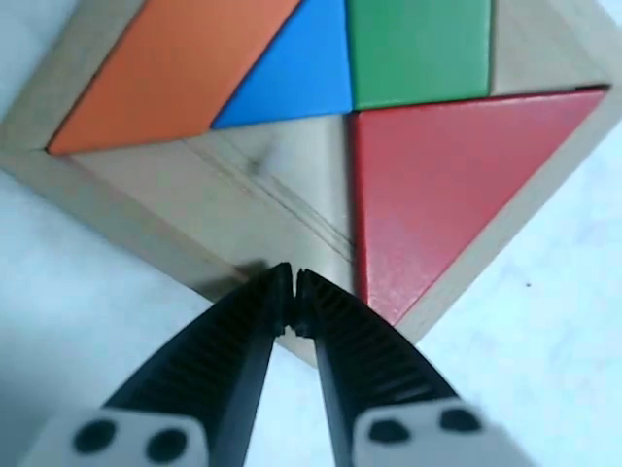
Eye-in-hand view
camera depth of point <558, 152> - 5.6 in
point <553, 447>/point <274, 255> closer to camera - point <274, 255>
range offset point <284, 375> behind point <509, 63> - 0.8 in
